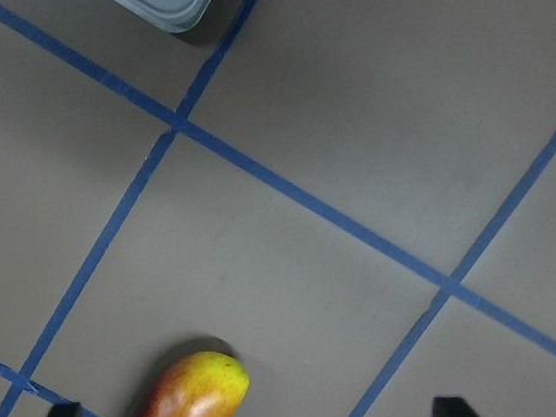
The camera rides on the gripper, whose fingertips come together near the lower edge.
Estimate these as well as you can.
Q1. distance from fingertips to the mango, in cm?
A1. approximately 24.9 centimetres

